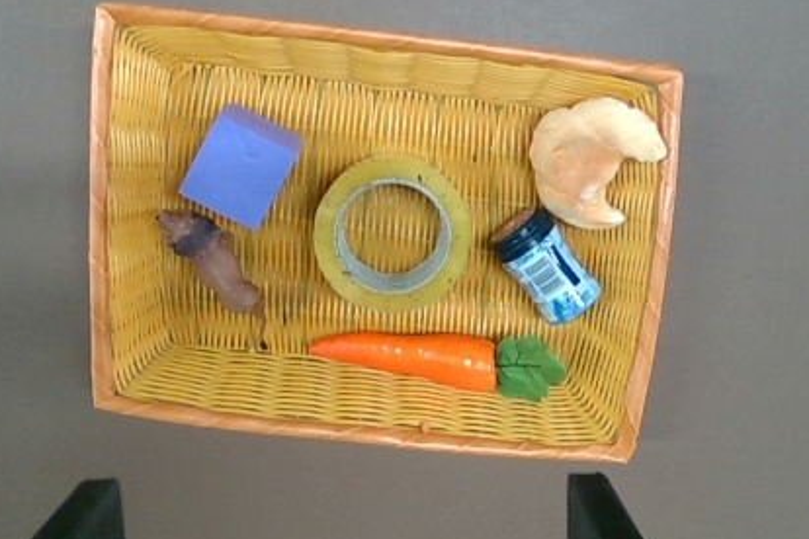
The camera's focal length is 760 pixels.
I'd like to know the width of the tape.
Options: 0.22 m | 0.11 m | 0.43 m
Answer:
0.11 m
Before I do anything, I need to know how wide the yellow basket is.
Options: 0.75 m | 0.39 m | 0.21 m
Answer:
0.39 m
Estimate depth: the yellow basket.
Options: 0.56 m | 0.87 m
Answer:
0.56 m
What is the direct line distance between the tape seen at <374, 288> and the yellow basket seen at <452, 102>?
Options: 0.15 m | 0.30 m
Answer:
0.15 m
